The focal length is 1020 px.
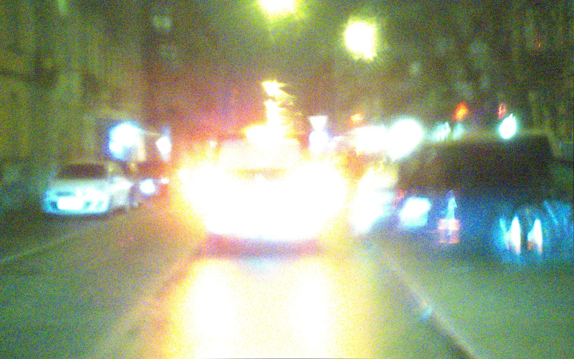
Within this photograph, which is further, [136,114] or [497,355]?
[136,114]

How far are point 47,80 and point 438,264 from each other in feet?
77.3

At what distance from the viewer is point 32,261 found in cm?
1520

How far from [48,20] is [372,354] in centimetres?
3055

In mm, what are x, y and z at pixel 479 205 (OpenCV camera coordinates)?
(2756, 420, 14550)

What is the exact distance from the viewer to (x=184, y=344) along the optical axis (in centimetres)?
834

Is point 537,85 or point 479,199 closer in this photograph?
point 479,199

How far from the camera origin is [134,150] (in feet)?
180

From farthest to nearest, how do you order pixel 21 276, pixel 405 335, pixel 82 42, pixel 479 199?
1. pixel 82 42
2. pixel 479 199
3. pixel 21 276
4. pixel 405 335

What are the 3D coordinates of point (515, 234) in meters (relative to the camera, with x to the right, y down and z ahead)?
(3.11, 0.79, 13.78)

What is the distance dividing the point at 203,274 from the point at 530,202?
4.47 m

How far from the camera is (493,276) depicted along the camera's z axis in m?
13.6

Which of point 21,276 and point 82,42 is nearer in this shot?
point 21,276

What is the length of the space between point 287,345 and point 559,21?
38.3m

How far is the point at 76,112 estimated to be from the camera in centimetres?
4070

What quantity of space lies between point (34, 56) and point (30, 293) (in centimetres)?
2354

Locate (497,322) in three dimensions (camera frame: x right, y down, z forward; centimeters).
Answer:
(197, 135, 951)

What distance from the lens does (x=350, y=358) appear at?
7.81 metres

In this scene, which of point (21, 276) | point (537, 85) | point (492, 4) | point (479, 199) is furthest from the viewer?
point (537, 85)

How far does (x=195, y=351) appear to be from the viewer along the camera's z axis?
26.4 feet

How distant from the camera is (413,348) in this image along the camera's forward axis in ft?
27.4

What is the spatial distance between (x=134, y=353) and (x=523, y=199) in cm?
731

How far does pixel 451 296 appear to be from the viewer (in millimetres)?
11028
